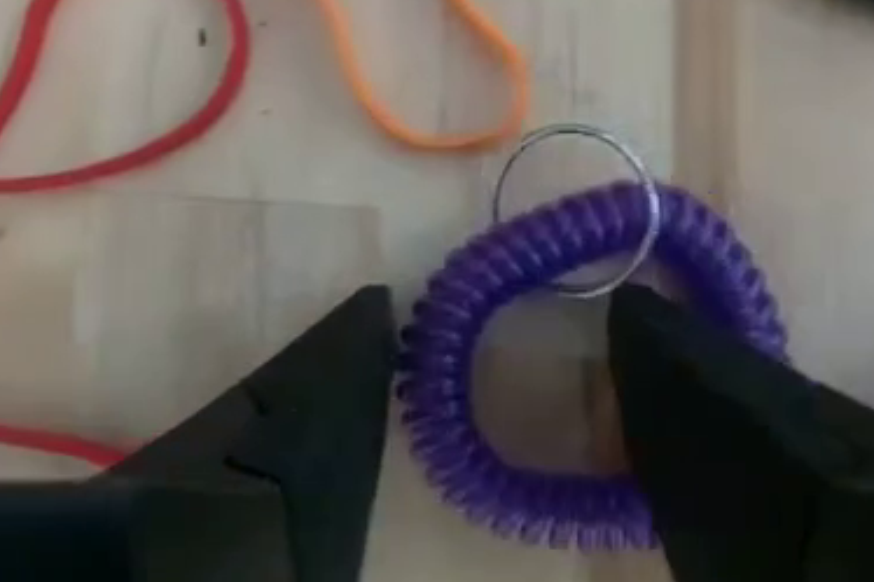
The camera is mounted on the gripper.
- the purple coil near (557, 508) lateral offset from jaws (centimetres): 0.4 to the right
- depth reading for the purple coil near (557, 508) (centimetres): 9.8
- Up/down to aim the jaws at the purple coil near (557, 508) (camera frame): down
